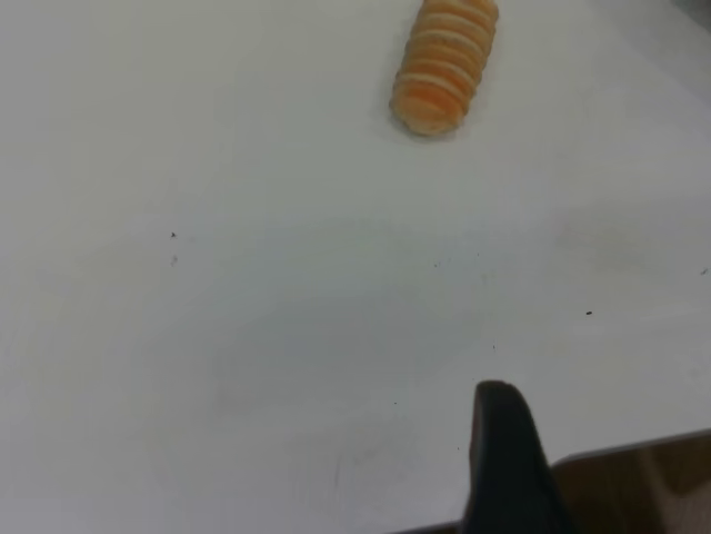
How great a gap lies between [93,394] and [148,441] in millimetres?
51

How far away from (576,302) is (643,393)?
2.85 inches

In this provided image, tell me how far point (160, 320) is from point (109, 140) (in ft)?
0.556

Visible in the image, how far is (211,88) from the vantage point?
0.568m

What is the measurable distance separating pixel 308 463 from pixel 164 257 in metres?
0.184

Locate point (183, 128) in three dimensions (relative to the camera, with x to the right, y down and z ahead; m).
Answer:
(-0.144, -0.118, 0.549)

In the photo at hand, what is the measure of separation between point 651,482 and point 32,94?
1.798 feet

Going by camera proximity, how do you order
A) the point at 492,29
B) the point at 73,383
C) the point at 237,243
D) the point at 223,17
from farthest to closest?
the point at 223,17
the point at 492,29
the point at 237,243
the point at 73,383

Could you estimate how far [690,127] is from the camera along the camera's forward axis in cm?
53.0

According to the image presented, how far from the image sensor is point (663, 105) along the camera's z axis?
1.773 feet

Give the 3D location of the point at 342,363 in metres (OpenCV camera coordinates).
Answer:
(-0.014, 0.059, 0.452)

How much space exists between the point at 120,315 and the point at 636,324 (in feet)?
1.149

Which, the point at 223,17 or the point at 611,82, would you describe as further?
the point at 223,17

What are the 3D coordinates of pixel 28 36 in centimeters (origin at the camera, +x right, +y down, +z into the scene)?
(-29.4, -21.0, 60.3)

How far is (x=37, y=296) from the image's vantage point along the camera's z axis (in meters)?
0.483

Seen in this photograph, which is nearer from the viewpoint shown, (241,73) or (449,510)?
(449,510)

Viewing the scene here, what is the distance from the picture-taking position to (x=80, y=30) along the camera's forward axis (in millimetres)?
604

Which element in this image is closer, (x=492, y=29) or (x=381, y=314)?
(x=381, y=314)

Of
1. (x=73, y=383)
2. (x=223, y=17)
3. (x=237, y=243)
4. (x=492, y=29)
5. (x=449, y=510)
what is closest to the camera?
(x=449, y=510)

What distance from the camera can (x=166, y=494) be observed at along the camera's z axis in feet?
1.368

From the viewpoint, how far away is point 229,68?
577 mm

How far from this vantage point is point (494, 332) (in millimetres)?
459

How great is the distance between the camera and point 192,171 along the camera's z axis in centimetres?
52.9
